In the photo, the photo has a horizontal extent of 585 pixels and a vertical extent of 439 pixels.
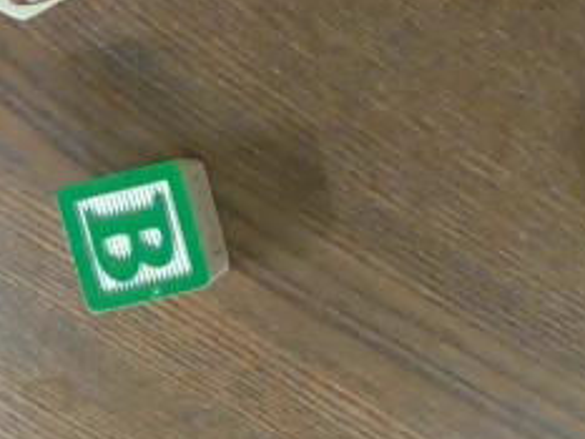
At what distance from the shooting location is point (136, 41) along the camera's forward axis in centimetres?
22.1

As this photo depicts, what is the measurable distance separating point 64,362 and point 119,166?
56mm

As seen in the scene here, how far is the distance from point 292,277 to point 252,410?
1.54 inches

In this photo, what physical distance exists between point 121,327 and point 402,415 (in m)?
0.08

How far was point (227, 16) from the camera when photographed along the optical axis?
8.63 inches

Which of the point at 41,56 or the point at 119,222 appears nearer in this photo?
the point at 119,222

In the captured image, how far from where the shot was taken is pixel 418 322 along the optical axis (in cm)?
22.0

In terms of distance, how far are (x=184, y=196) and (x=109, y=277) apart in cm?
2.6

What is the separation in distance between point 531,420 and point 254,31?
12.9 centimetres

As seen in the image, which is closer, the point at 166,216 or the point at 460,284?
the point at 166,216

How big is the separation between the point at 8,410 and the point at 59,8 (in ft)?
0.36

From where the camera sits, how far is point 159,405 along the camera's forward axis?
22.8cm

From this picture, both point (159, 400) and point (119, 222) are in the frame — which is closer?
point (119, 222)

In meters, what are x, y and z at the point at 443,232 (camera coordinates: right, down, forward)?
(0.041, 0.004, 0.218)

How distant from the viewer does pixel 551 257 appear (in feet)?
0.71

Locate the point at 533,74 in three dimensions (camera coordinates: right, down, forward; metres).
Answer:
(0.064, -0.038, 0.214)

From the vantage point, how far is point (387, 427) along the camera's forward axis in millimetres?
223

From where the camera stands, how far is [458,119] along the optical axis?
0.22 metres

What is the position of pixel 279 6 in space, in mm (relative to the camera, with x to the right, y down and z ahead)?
(-3, -54, 218)

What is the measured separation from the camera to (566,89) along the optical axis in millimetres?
213

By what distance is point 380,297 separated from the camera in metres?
0.22
